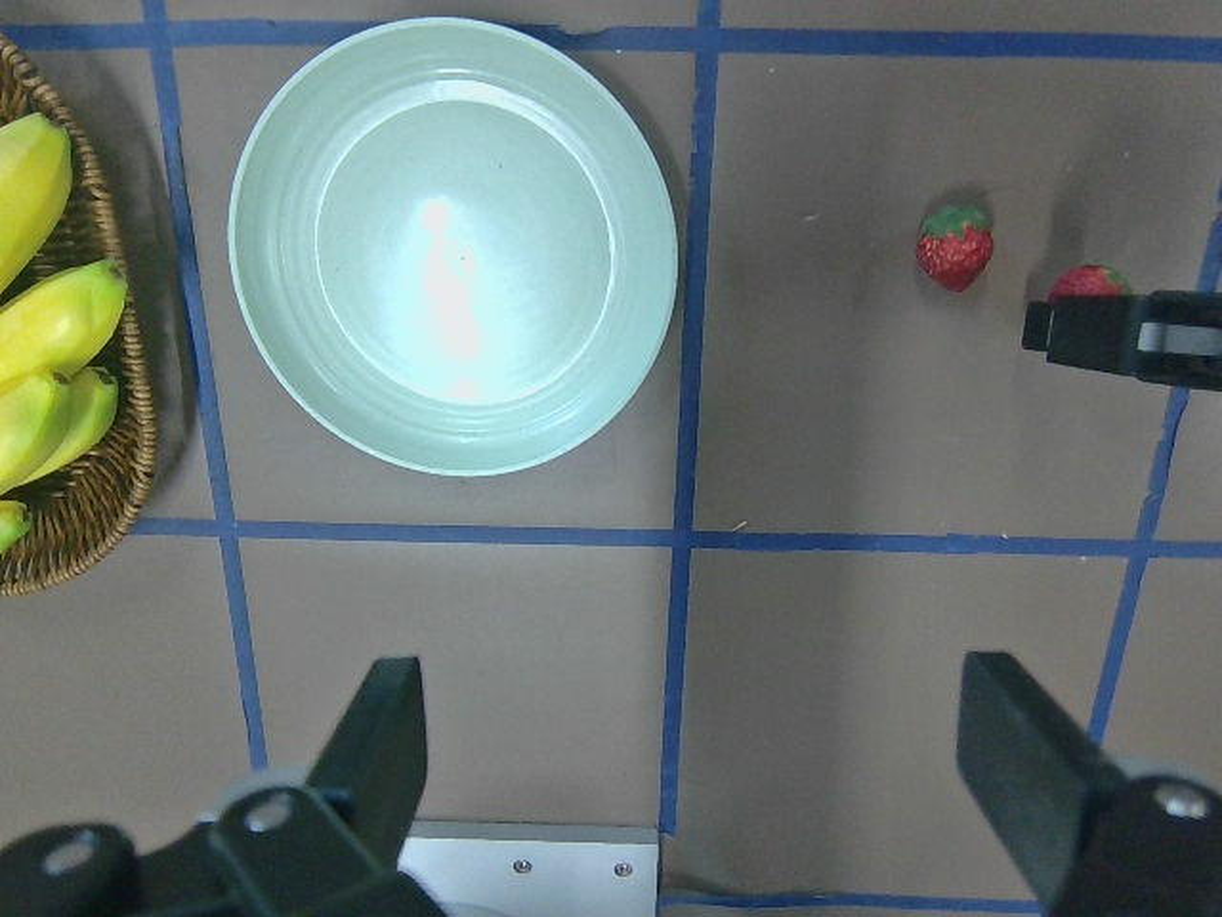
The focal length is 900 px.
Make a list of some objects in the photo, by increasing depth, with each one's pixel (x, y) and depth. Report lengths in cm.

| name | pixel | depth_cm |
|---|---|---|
| yellow-green banana | [35, 151] | 34.9 |
| yellow-green banana | [63, 319] | 36.6 |
| yellow-green banana | [92, 405] | 39.5 |
| light green plate | [453, 247] | 41.0 |
| brown wicker basket | [81, 512] | 44.1 |

